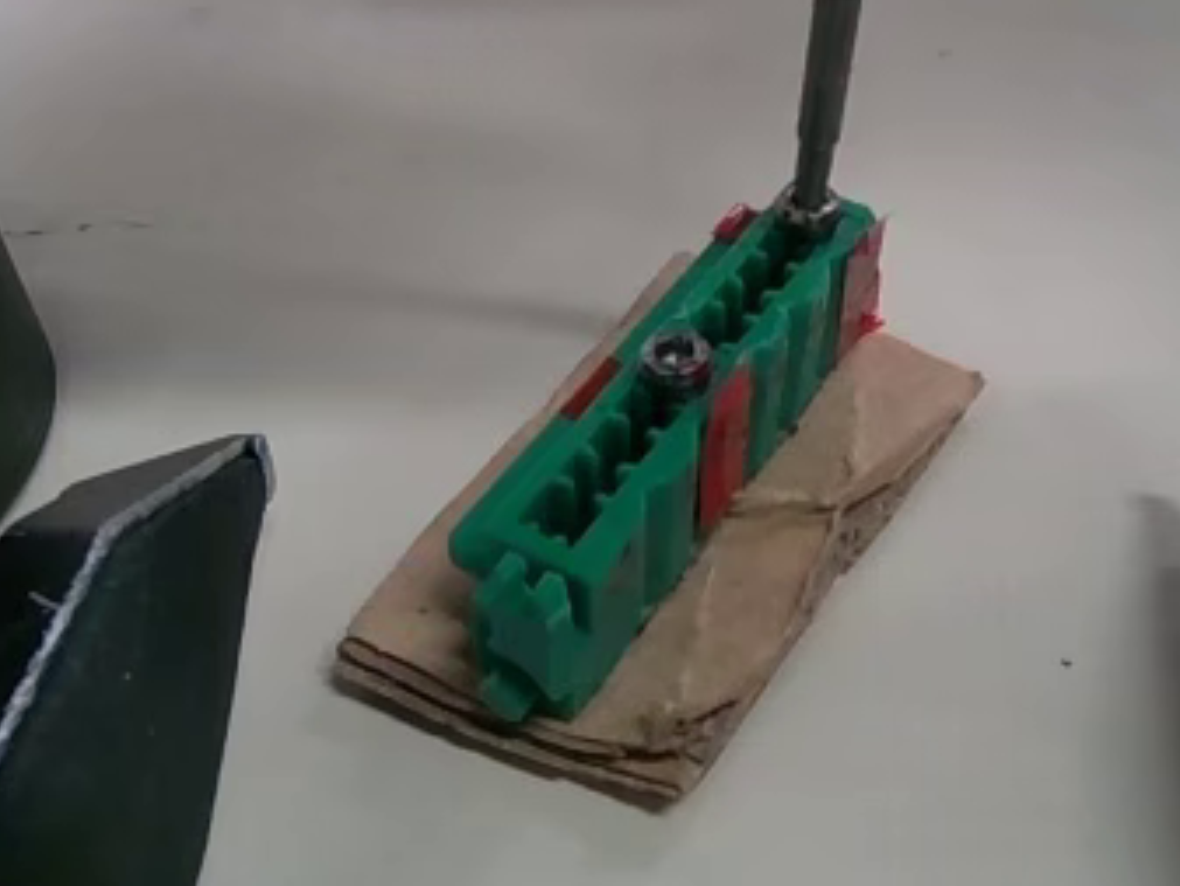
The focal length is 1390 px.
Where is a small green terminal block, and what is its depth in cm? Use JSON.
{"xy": [597, 520], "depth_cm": 9.2}
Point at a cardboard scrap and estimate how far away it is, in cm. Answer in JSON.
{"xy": [884, 414], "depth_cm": 11.4}
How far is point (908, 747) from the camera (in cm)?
9.6
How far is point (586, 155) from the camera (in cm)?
13.9
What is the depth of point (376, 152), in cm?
14.0
